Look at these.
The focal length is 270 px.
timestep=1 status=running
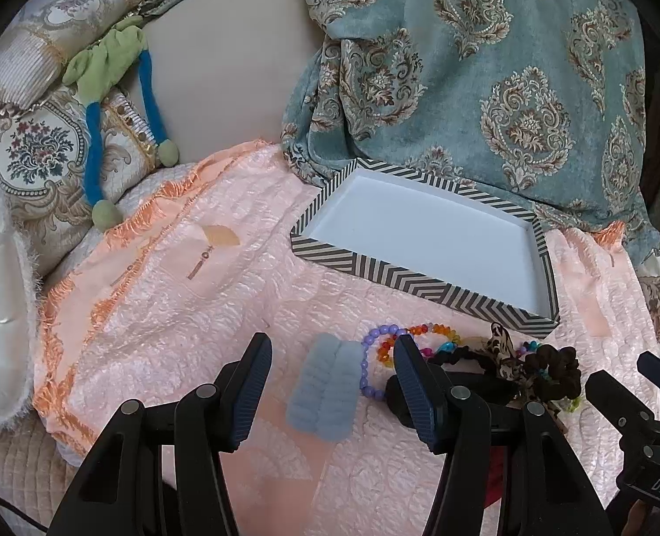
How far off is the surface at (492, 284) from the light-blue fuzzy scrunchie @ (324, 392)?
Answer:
247 mm.
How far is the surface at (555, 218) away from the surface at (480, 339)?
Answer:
343 mm.
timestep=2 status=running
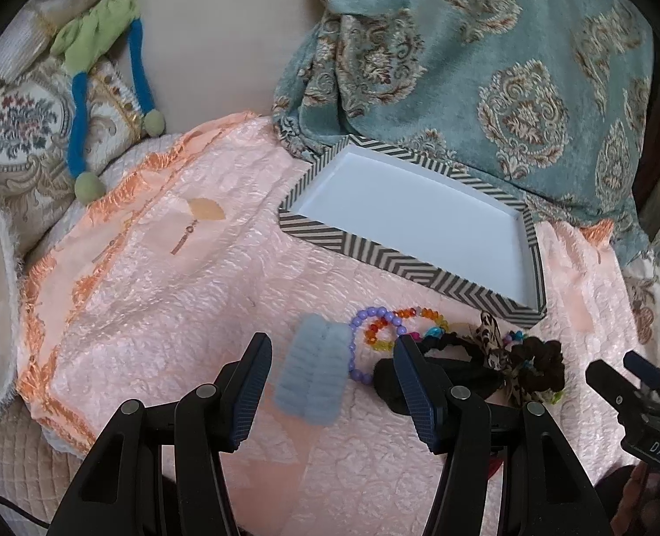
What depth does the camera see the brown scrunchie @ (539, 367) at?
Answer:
180 mm.
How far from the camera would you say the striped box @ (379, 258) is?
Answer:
278 mm.
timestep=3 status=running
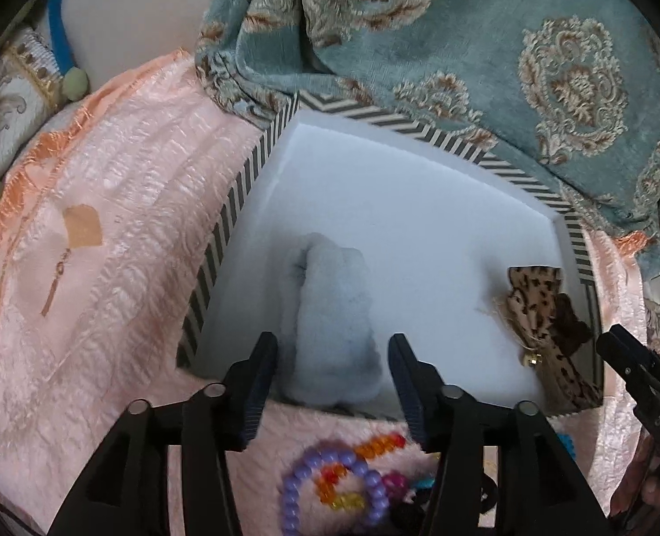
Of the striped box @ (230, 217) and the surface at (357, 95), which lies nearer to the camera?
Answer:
The striped box @ (230, 217).
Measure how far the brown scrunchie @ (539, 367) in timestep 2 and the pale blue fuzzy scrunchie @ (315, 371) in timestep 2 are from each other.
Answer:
202 mm.
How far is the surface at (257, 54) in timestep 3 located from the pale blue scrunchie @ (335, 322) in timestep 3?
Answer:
288 mm.
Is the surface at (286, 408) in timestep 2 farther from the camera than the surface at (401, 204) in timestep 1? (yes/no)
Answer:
No.
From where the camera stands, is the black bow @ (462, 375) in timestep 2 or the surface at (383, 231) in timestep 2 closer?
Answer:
The black bow @ (462, 375) in timestep 2.
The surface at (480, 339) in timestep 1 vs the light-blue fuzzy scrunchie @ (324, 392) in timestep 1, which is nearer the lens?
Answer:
The light-blue fuzzy scrunchie @ (324, 392) in timestep 1.
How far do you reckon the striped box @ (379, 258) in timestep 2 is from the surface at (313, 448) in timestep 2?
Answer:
192 mm.
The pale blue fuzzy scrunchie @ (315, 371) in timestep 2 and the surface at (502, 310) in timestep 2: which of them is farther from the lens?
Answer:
The surface at (502, 310) in timestep 2.
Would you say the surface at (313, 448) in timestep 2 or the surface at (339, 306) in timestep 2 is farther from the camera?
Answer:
The surface at (339, 306) in timestep 2.
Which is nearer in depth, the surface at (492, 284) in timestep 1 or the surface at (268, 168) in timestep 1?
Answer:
The surface at (492, 284) in timestep 1.
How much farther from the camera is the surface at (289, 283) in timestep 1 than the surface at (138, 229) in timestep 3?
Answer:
127 mm.
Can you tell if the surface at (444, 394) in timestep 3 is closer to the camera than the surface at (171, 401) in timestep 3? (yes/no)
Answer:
Yes.
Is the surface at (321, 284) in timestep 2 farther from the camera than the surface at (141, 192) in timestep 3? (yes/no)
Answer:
Yes.
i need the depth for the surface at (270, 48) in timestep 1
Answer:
424 mm.
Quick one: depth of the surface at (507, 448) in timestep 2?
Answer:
56 mm.
